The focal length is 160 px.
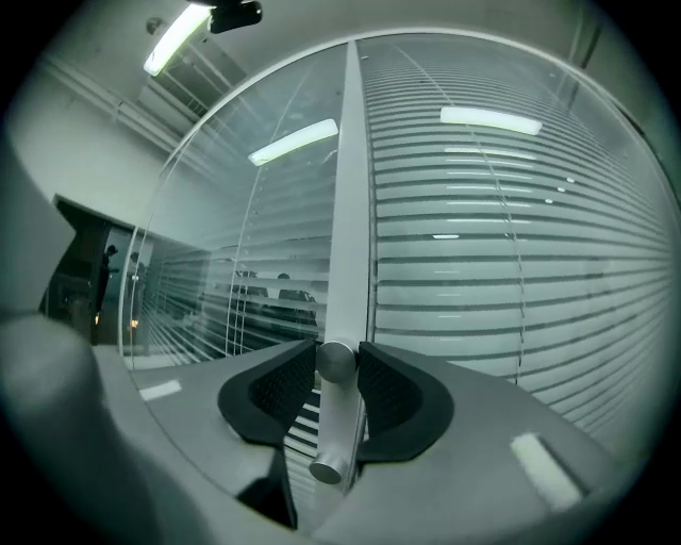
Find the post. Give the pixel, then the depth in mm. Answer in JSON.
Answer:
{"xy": [348, 192], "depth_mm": 143}

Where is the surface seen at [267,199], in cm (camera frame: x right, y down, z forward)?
(-11.7, -11.0, 23.2)

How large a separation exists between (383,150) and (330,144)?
0.09 m

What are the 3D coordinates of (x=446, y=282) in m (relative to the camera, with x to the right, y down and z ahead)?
(0.092, 0.012, 0.125)

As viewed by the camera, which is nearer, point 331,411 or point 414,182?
point 331,411

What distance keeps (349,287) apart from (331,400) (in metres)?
0.10

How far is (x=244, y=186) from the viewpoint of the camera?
0.878ft

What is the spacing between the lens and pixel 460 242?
12.9cm

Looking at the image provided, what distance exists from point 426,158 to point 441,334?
0.625 ft

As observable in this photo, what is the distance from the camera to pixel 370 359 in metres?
0.10

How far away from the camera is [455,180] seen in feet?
0.46

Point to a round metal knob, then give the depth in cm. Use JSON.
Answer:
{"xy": [336, 362], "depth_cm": 10.9}

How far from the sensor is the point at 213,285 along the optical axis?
0.784 ft

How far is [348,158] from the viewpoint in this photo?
0.489ft

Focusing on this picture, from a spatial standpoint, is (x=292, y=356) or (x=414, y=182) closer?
(x=292, y=356)

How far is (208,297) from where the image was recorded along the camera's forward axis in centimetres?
24.0

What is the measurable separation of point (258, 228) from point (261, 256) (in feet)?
0.16

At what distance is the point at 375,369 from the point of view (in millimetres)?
90

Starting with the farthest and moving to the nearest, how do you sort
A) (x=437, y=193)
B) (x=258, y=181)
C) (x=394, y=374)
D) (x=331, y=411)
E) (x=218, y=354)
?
1. (x=258, y=181)
2. (x=218, y=354)
3. (x=437, y=193)
4. (x=331, y=411)
5. (x=394, y=374)
